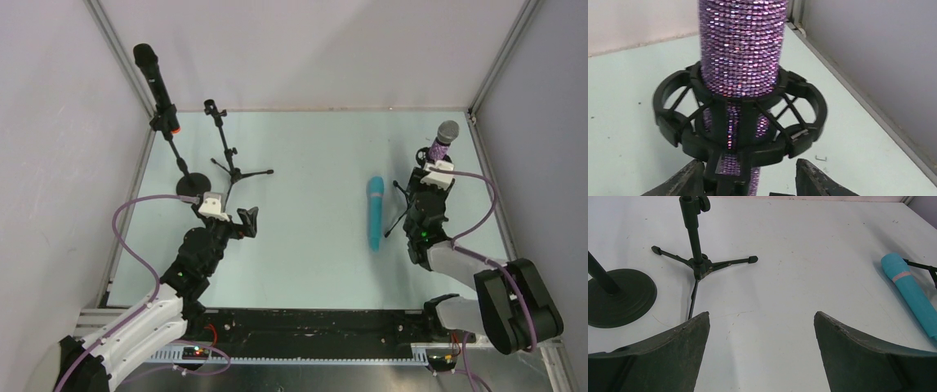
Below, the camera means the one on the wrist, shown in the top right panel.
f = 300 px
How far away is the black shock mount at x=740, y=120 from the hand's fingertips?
23 millimeters
